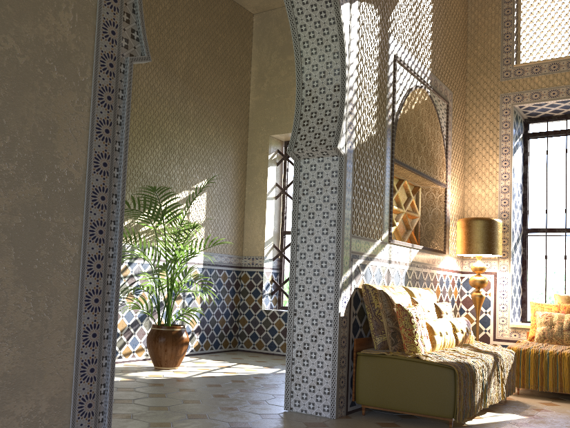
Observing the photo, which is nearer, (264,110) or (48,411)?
(48,411)

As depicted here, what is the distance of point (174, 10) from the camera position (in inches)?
491

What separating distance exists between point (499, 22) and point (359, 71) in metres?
5.21

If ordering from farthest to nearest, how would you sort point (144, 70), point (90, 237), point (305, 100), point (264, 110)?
point (264, 110), point (144, 70), point (305, 100), point (90, 237)

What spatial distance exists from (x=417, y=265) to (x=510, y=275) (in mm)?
2522

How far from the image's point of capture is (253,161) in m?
14.3

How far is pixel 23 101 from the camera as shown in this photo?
147 inches

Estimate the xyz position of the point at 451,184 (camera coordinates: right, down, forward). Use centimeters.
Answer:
(295, -52, 1097)

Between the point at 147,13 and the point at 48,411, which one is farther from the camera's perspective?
the point at 147,13

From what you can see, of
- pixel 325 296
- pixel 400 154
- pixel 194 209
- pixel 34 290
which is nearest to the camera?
pixel 34 290

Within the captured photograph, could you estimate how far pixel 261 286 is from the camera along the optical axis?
13774 millimetres

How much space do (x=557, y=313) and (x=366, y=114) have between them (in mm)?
4807

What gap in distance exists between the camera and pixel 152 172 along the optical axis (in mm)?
11759

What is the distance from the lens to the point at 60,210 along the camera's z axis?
12.9ft

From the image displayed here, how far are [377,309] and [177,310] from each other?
5759 mm

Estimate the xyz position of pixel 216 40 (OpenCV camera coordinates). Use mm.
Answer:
(-1514, -3811, 13598)

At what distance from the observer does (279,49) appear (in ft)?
46.9

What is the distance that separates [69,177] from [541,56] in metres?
9.99

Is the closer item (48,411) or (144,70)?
(48,411)

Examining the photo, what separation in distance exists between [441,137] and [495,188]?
65.8 inches

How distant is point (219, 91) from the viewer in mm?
13628

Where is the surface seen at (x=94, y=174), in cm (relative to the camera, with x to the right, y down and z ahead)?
(-130, -27, 417)

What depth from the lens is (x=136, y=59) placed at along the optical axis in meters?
4.50
